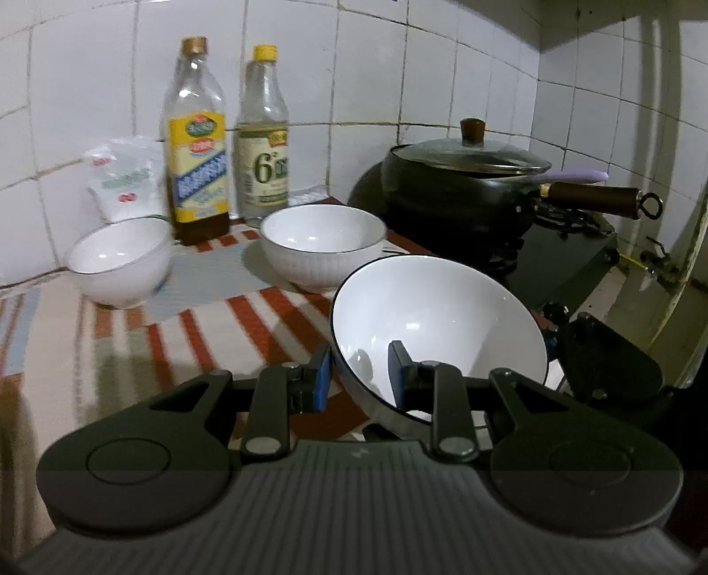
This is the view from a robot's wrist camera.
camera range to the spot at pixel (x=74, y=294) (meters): 0.27
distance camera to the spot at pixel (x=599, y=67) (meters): 0.63
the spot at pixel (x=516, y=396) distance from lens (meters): 0.08
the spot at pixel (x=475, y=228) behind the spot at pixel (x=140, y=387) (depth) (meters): 0.23
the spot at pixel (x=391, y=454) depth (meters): 0.06
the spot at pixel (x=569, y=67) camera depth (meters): 0.71
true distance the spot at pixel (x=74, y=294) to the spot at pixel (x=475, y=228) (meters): 0.51
